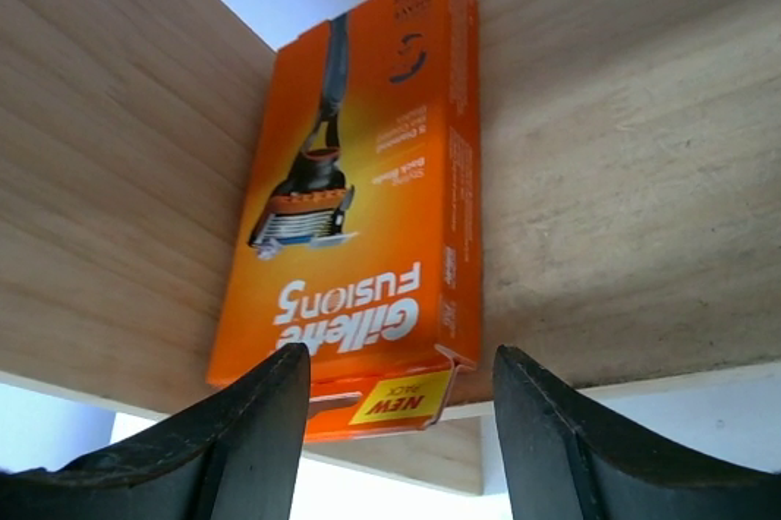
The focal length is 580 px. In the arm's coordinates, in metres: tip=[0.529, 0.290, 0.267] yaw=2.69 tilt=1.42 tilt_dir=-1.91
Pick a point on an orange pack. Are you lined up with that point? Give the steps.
Orange pack: pixel (356, 264)
Going straight down, the gripper lands at: (435, 373)
Gap right in the image ≈ -0.026 m
Gap up in the image ≈ 0.042 m
Image right, in the arm's axes = (cos(yaw), sin(yaw)) = (cos(2.69), sin(2.69)) = (-0.900, 0.436)
Image up, in the arm's axes = (-sin(yaw), cos(yaw)) = (-0.436, -0.900)
Move = gap right × image right + gap up × image up = -0.026 × (-0.900, 0.436) + 0.042 × (-0.436, -0.900) = (0.005, -0.049) m
Target = tip + move = (0.529, 0.290) + (0.005, -0.049) = (0.534, 0.241) m
Distance to move = √(0.005² + (-0.049)²) = 0.049 m
Lined up (within 0.02 m)? 0.049 ≥ 0.02, so no
